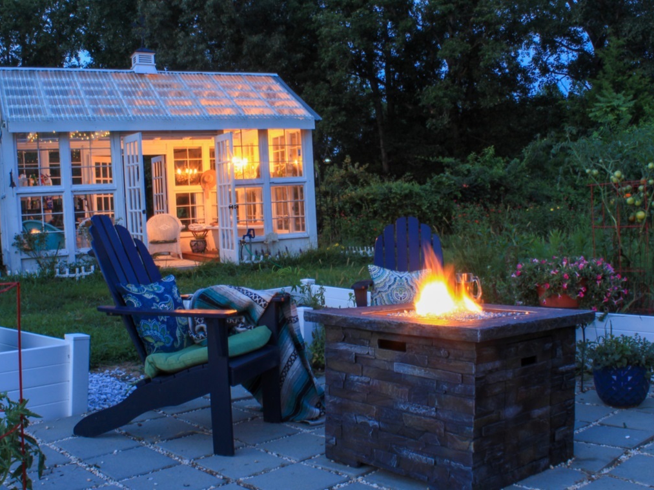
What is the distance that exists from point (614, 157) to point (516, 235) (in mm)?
1031

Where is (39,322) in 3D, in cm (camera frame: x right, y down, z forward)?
(-238, 64, 597)

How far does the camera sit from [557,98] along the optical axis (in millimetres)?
18502

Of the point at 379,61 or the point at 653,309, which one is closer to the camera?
the point at 653,309

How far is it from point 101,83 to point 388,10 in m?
8.77

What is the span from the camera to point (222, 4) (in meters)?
16.8

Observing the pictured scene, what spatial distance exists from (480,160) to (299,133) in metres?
6.21

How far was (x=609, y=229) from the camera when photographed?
5.25m

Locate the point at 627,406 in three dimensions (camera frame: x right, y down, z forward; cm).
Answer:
(159, 86, 379)

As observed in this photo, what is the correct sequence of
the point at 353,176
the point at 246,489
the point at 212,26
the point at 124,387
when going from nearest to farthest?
the point at 246,489 → the point at 124,387 → the point at 353,176 → the point at 212,26

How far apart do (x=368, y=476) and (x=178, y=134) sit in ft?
27.6

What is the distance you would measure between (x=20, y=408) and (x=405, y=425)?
1412 millimetres

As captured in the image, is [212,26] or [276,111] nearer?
[276,111]

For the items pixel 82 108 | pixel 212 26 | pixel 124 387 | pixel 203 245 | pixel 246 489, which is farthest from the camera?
pixel 212 26

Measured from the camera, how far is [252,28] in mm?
17614

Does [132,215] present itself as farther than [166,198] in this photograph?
No

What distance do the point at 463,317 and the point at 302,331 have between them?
215 centimetres

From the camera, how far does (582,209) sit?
26.4 feet

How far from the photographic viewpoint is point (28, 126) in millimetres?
9361

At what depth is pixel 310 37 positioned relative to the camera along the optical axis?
18740 mm

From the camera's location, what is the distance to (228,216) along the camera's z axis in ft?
34.2

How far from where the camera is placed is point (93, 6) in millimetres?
19645

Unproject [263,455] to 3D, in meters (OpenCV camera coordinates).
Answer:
(-0.29, 0.95, 3.23)
